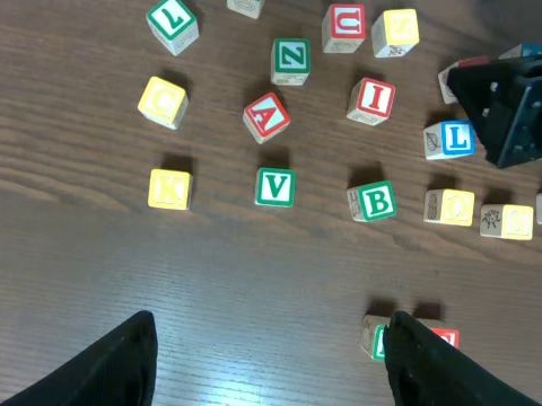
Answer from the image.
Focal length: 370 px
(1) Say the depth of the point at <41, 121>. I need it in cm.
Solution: Estimated at 31.1 cm.
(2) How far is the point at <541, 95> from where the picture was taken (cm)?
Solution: Looks like 23.6 cm.
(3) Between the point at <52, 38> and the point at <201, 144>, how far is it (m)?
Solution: About 0.157 m apart.
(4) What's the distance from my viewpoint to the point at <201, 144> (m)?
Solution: I'd estimate 0.326 m.
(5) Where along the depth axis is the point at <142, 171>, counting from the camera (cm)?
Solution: The point at <142, 171> sits about 32.0 cm away.
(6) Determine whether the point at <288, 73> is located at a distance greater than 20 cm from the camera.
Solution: Yep
